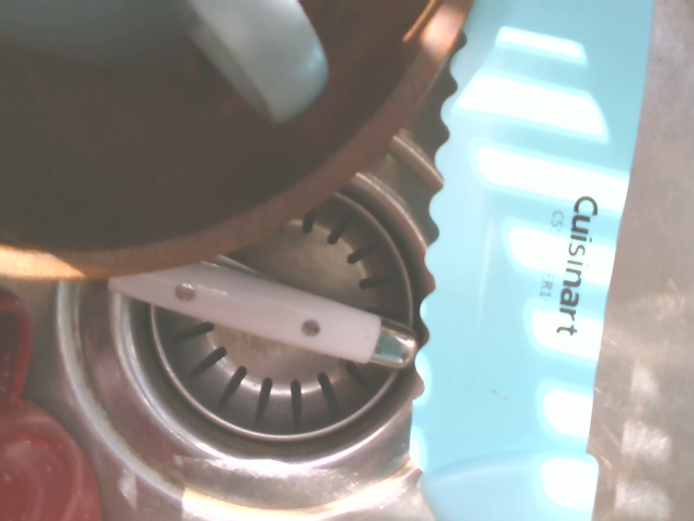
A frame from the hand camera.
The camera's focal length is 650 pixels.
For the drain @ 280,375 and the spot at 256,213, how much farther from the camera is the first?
approximately 6.2 centimetres
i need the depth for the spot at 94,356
approximately 18.6 centimetres
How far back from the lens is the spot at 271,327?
approximately 17.8 centimetres
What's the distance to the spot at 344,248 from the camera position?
approximately 19.0 centimetres
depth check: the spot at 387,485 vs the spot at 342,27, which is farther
the spot at 387,485
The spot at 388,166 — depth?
approximately 18.5 centimetres
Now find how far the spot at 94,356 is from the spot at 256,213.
approximately 8.3 centimetres
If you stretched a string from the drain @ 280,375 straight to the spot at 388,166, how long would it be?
approximately 6.9 centimetres
